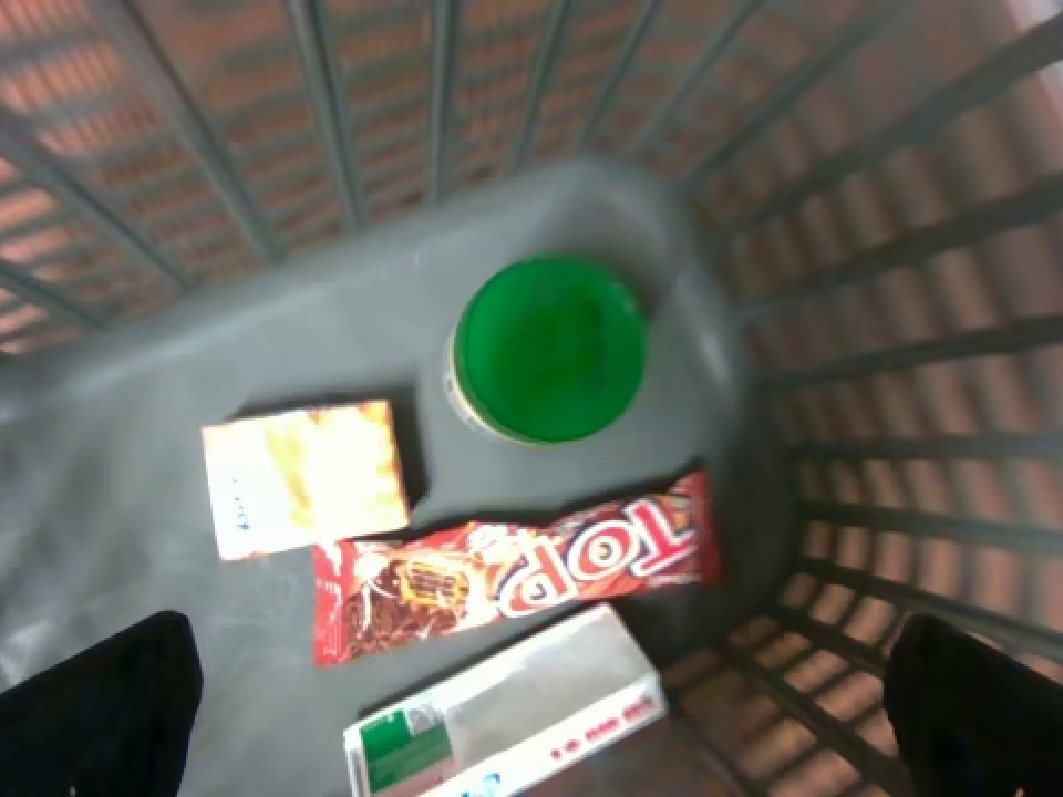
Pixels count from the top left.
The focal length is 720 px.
Q: what's the camera-frame offset from the green cap at (548, 342) to the red snack packet at (479, 574) (left/right, up/down, forward/back)? Measure in mm. Positive means right and up and forward.
A: -29, -94, 61
Q: Is the green cap at (548, 342) more than 50 millimetres in width? (Y/N)
A: Y
